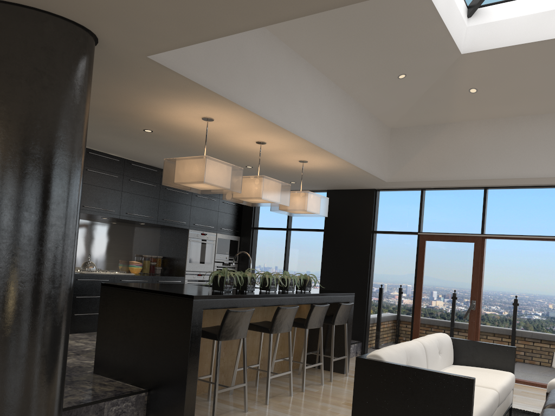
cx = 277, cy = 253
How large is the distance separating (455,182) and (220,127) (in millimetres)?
3650

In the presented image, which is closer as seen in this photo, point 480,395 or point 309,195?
point 480,395

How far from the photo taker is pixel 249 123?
4734 millimetres

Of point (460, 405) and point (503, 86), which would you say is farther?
point (503, 86)

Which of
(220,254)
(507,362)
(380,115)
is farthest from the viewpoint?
(220,254)

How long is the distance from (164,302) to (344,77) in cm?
338

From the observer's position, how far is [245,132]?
5063 mm

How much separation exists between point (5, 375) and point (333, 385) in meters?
3.75

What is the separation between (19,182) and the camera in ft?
9.02

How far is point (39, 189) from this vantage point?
2804mm

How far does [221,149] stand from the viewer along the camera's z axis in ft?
19.5

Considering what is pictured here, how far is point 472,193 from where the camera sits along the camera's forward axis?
7.11 m

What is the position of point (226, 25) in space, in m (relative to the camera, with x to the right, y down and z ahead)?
(-0.30, -1.33, 2.79)

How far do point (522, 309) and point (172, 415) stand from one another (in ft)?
22.1

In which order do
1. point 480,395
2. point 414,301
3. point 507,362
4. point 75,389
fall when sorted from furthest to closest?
point 414,301
point 507,362
point 75,389
point 480,395

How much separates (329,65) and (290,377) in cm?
340

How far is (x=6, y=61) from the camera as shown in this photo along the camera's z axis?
8.93 ft

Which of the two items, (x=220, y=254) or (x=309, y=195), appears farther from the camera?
(x=220, y=254)

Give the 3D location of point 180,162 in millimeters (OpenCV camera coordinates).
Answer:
(-904, -851, 4472)

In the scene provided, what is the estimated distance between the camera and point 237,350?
4919 millimetres

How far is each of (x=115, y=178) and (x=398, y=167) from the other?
4.13 m

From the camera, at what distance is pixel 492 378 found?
13.8ft

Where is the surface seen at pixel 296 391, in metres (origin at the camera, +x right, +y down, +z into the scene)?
(0.21, 1.51, 5.24)
